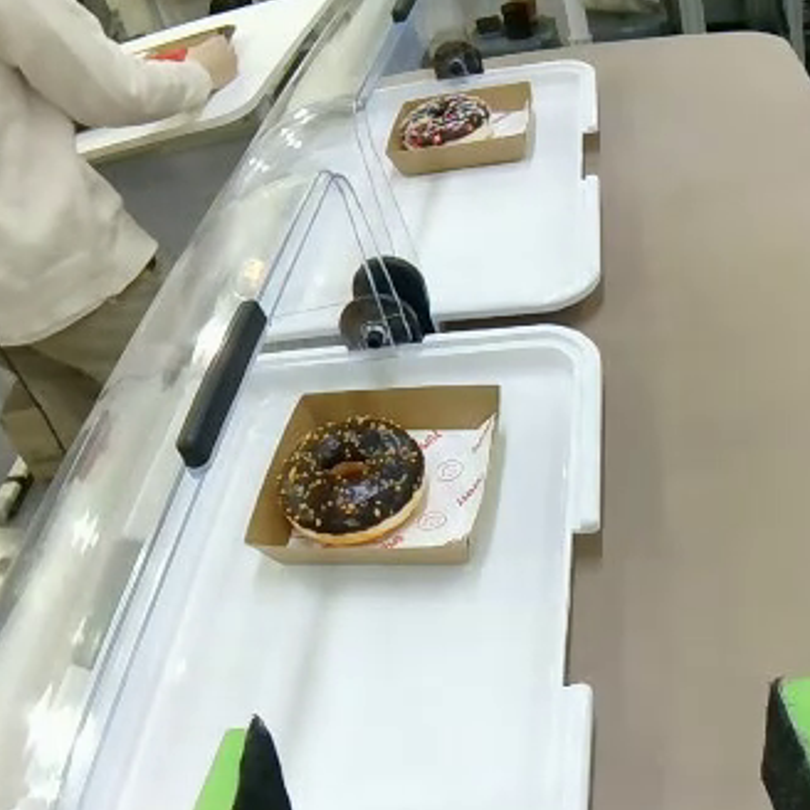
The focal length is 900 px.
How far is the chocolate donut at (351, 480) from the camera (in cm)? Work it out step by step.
True size ~ 9.0 cm
Opposite edges: (280, 481), (423, 481)
Size in the image = 423 - 280 = 143 px
Depth = focal length * true size / size in the image = 900 * 9.0 / 143 = 56.6 cm
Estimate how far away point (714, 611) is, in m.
0.463
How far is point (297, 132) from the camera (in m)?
0.556
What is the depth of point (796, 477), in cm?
51.0
